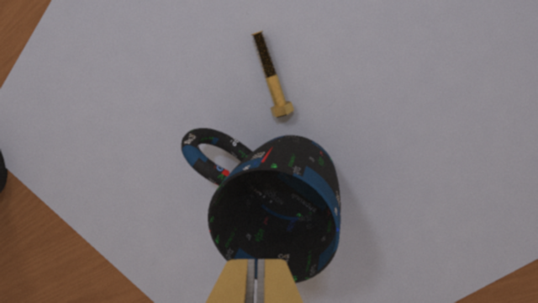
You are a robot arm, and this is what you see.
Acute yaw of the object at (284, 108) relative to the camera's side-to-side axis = 71°
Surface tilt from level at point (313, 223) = 82°
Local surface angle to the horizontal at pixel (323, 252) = 88°
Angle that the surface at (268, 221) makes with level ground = 82°
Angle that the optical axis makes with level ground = 65°
